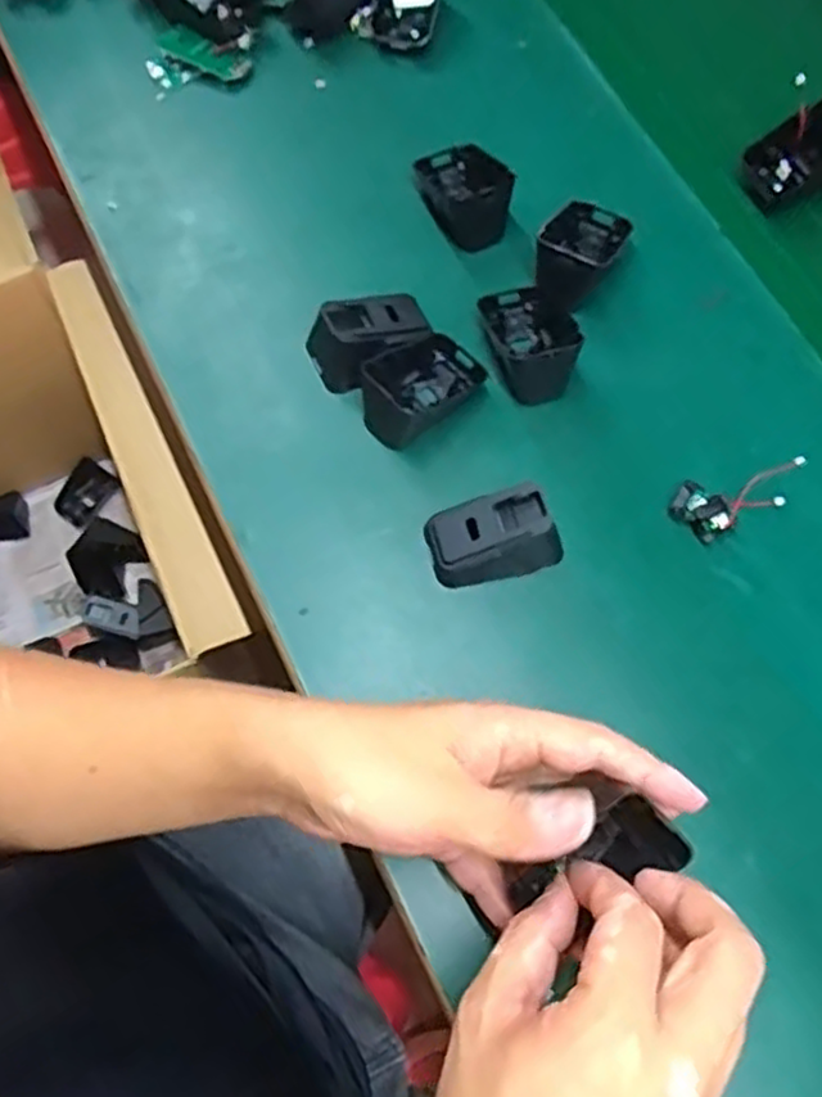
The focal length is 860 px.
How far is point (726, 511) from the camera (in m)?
0.45
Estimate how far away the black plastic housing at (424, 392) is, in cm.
48.5
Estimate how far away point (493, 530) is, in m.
0.43
